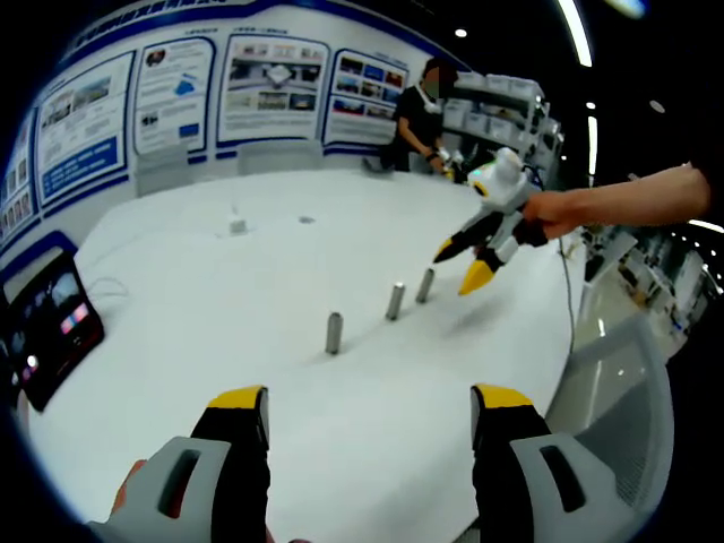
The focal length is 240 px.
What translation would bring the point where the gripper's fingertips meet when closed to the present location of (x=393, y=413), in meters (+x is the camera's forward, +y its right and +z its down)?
(0.095, 0.024, 0.077)

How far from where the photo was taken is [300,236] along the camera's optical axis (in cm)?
47.8

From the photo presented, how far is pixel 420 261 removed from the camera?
471 millimetres

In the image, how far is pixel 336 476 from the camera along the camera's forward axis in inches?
5.91

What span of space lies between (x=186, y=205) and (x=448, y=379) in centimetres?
79.0

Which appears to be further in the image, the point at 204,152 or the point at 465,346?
the point at 204,152

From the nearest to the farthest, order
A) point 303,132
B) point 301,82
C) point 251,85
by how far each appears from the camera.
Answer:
point 251,85, point 301,82, point 303,132

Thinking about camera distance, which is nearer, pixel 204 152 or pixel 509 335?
pixel 509 335

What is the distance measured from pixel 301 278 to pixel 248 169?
0.822 m

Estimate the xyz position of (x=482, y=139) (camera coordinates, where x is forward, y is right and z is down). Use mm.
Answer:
(2090, 1275, -1501)

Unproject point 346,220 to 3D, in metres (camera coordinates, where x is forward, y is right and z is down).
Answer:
(0.585, -0.047, -0.142)

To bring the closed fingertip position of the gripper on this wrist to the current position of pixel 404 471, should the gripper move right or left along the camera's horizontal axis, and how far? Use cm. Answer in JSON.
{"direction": "right", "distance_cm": 3.1}

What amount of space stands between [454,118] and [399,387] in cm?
295.9

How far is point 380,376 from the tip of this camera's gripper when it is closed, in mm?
142

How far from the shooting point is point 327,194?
75.6cm

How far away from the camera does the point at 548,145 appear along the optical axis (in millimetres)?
2146

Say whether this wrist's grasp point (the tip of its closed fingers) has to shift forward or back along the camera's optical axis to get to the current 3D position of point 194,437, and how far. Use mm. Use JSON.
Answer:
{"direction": "back", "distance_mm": 63}

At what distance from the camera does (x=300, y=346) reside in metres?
0.263

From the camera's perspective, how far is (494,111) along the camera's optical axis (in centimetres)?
266.6

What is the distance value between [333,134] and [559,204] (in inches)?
92.31

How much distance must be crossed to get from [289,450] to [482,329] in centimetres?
30.5

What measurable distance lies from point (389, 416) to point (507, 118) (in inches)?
159.46

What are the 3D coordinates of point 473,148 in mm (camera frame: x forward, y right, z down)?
(3353, 1820, -2169)

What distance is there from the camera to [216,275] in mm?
335

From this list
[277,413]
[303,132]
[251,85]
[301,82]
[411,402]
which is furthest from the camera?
[303,132]

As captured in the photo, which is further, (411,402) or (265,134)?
(265,134)

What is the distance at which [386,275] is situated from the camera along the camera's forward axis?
41.1 centimetres
